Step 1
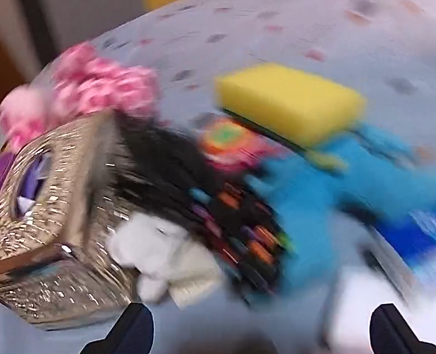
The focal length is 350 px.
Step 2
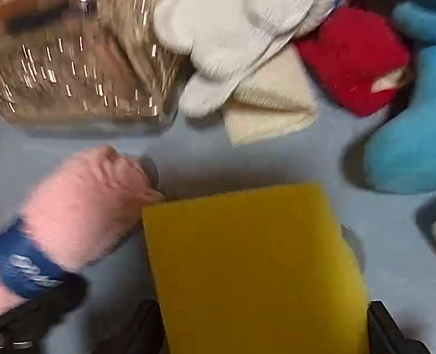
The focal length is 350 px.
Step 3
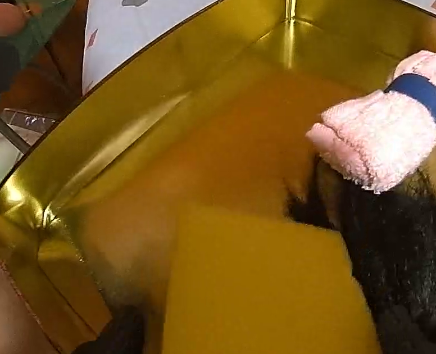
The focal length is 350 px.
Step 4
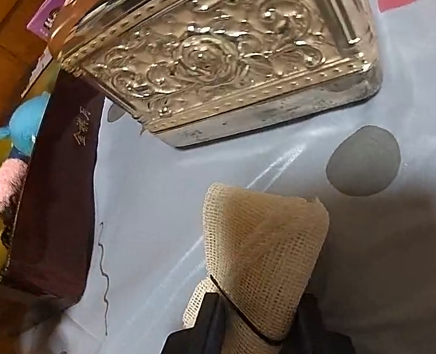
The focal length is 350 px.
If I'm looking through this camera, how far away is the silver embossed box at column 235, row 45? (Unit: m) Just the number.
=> 0.117
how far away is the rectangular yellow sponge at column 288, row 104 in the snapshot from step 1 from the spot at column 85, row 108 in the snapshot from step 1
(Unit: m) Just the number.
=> 0.251
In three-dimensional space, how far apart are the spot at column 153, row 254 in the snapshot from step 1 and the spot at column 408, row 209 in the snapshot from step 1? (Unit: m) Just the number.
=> 0.181
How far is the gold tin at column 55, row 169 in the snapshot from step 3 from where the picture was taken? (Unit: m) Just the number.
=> 0.171
